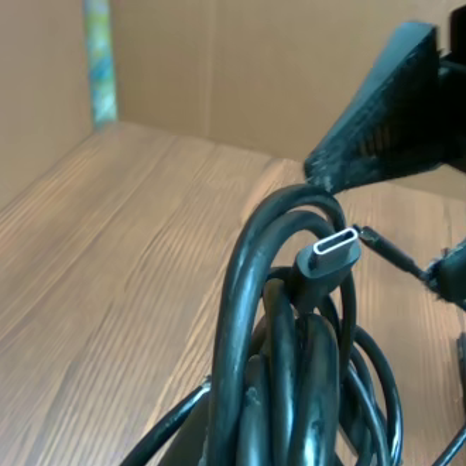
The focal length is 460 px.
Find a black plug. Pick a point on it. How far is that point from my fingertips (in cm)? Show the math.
Where the fingertips would meet: pixel (256, 417), depth ~ 9.5 cm
Black plug: pixel (326, 259), depth ~ 10.3 cm
Ahead = object depth - fingertip depth = 10.3 - 9.5 = 0.8 cm
Right of the fingertips ~ 1.6 cm
Down from the fingertips ~ -3.3 cm
Straight-line distance = sqrt(ahead**2 + right**2 + down**2) = sqrt(0.8**2 + 1.6**2 + (-3.3)**2) = 3.8 cm
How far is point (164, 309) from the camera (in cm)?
64.2
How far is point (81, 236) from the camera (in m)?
0.733
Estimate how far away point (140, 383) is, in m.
0.552
